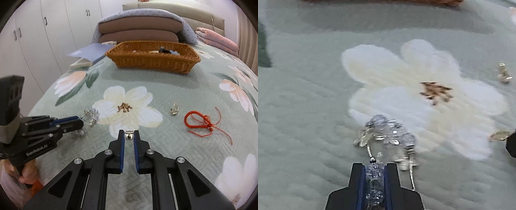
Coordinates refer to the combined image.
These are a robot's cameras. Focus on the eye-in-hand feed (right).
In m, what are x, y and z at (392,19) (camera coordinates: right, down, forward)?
(0.006, -0.093, 0.251)

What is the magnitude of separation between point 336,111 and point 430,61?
10.3 cm

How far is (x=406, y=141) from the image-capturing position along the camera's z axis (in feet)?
0.48

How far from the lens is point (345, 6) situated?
25.1cm

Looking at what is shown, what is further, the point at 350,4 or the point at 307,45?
the point at 350,4

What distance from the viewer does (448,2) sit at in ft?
1.02

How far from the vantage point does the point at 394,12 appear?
10.37 inches

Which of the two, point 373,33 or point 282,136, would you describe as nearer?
point 282,136

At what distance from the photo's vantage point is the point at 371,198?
11.0cm

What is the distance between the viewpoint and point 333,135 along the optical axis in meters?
0.14

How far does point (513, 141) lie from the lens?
0.472 ft

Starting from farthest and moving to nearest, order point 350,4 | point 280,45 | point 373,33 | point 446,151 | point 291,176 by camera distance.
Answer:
point 350,4
point 373,33
point 280,45
point 446,151
point 291,176

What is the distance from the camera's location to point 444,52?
22.8cm

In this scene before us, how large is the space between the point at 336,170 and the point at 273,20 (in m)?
0.17

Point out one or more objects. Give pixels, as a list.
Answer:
- clear bead bracelet (387, 134)

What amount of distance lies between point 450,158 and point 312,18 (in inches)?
7.19

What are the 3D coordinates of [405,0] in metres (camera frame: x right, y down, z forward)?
(0.024, -0.135, 0.291)

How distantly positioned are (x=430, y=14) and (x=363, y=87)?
0.17 m
